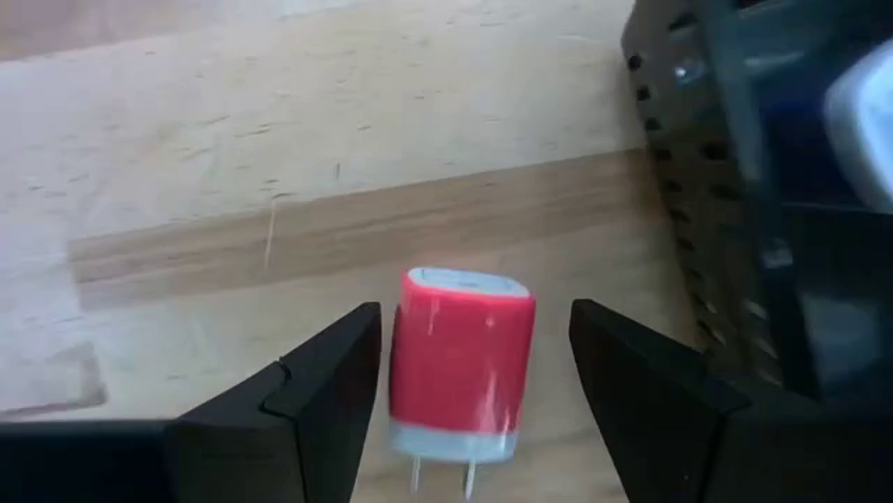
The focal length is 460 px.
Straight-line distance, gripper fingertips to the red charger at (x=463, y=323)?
about 22 mm
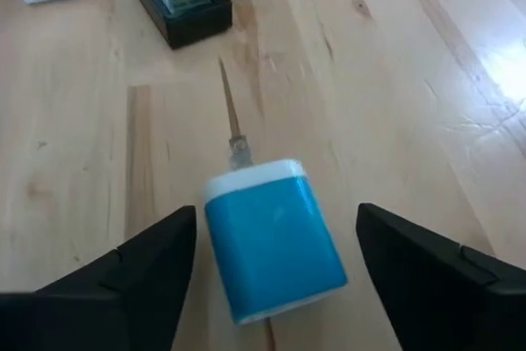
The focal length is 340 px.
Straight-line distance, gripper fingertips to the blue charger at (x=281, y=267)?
about 23 mm
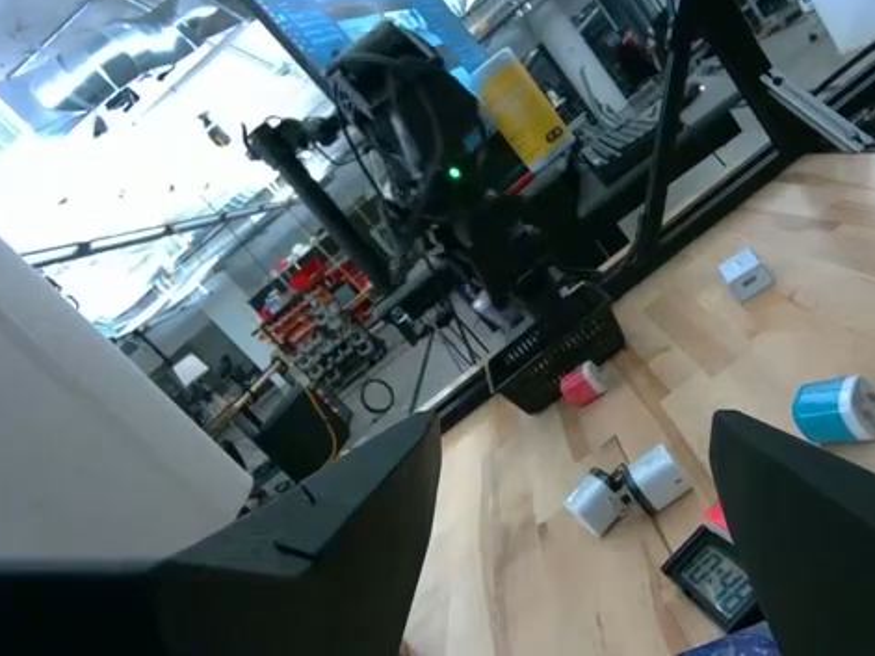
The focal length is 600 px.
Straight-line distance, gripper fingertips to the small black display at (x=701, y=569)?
about 235 mm
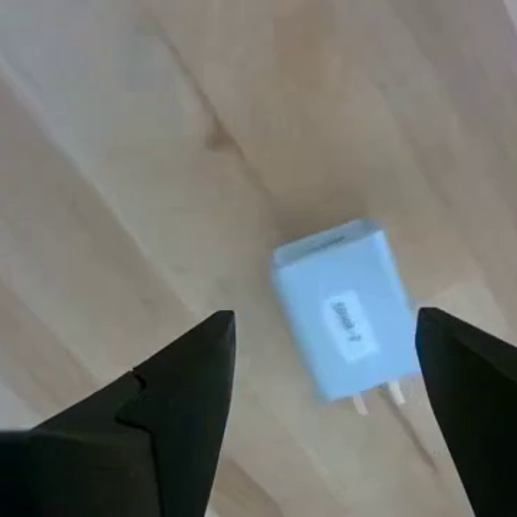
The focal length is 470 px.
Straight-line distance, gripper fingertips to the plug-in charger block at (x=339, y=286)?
about 28 mm
